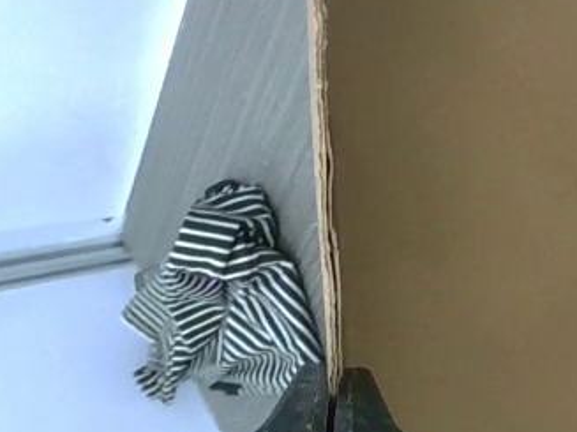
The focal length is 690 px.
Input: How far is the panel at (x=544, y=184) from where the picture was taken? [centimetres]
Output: roughly 19.4 centimetres
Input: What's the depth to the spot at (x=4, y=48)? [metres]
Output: roughly 0.583 metres
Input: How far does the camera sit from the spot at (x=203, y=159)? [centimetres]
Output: roughly 61.3 centimetres
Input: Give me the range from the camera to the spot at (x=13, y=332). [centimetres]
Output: roughly 72.3 centimetres
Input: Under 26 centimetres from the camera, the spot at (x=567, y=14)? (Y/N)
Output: Y
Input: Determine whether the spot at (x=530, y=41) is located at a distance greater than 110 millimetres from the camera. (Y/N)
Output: Y
